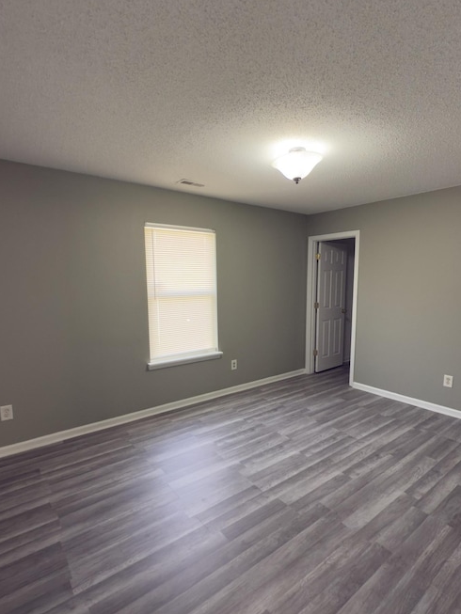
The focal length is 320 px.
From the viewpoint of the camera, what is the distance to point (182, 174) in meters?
3.04

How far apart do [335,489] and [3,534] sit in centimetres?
208

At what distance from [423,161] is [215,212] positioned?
214 cm

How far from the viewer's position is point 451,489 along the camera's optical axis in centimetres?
213

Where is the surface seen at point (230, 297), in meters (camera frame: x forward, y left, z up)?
(4.08, -0.01, 0.10)

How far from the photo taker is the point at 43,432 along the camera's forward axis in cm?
286

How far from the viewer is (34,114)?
6.47 feet

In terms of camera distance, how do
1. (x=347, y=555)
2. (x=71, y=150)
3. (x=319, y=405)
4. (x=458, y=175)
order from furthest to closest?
(x=319, y=405) > (x=458, y=175) > (x=71, y=150) > (x=347, y=555)

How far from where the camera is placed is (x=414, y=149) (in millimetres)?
2437

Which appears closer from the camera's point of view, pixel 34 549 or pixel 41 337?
pixel 34 549

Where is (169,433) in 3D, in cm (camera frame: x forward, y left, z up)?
(303, 58, -123)

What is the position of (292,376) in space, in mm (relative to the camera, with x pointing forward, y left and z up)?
(4810, -943, -1070)

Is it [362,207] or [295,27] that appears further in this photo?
[362,207]

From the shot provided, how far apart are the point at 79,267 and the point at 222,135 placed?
1.75 metres

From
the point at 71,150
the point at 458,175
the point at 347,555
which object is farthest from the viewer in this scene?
the point at 458,175

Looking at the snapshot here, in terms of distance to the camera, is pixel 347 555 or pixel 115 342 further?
pixel 115 342

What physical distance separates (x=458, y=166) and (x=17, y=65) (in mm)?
3166

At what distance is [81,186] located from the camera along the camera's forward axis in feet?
9.97

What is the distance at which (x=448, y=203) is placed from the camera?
11.1 feet

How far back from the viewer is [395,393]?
3843 mm

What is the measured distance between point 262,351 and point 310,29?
11.7 ft

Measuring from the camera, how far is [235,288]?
162 inches

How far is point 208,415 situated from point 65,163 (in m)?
2.71
